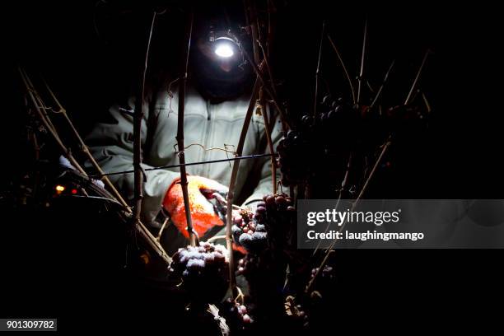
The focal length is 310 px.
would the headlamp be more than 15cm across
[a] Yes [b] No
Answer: [b]
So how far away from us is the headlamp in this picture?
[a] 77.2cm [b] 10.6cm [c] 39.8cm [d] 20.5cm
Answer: [a]
